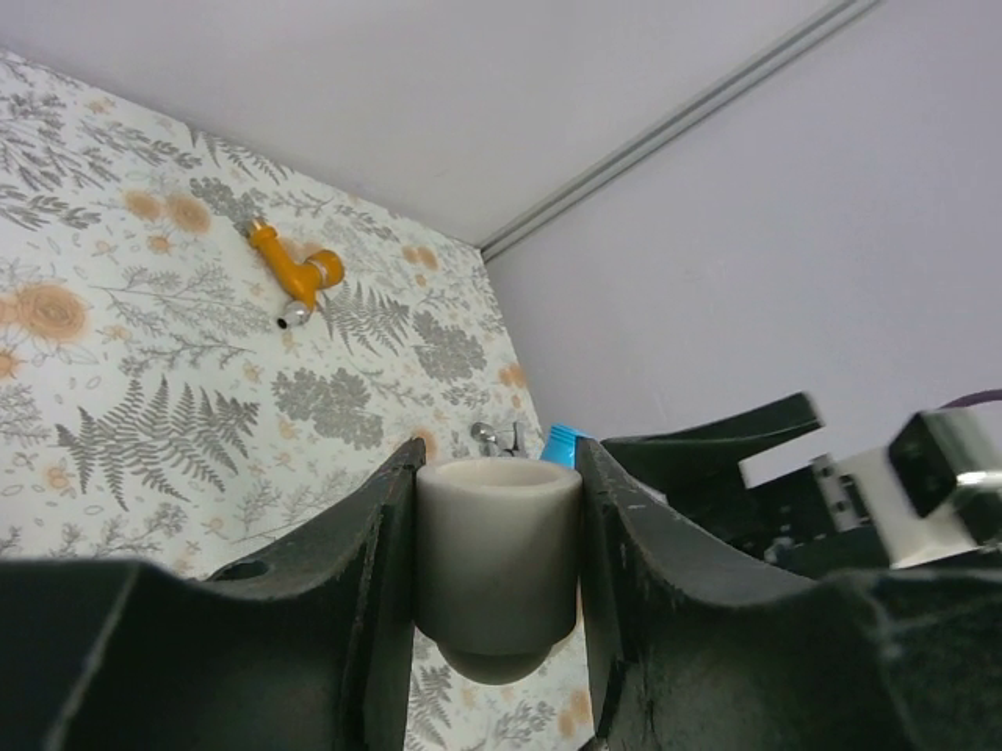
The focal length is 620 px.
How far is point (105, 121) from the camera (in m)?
0.529
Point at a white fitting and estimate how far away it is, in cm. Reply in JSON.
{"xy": [495, 554], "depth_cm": 11.1}
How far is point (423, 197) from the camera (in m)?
0.860
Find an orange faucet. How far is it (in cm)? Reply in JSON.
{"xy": [321, 269], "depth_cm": 62.9}
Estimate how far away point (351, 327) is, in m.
0.673
